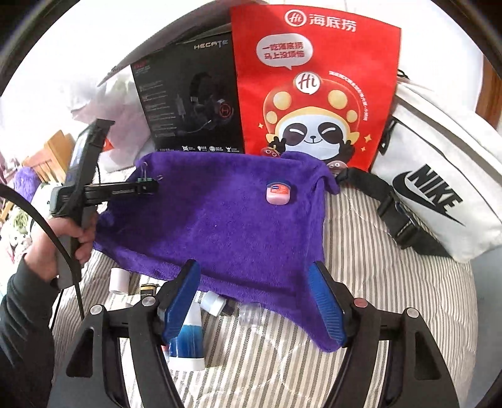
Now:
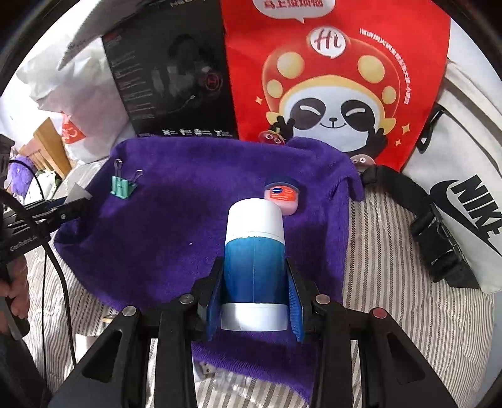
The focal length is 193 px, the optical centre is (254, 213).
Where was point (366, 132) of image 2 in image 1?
[338, 144]
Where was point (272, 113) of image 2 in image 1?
[270, 135]
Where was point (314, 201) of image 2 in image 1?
[301, 195]
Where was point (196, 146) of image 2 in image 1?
[213, 158]
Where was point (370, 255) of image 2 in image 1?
[344, 229]
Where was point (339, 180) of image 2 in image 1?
[317, 178]
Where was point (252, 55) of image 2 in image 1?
[256, 93]
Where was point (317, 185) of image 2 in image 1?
[303, 183]
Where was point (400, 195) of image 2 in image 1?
[368, 188]
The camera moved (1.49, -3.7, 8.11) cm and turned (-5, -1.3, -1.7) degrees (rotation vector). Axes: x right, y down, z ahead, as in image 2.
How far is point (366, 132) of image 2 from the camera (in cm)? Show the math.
Match in image 1: (338, 144)
Lens distortion: too large to triangulate
Depth ≈ 17.7 cm
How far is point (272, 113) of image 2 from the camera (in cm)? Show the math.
Match in image 1: (270, 135)
Lens distortion: too large to triangulate
Depth ≈ 19.5 cm
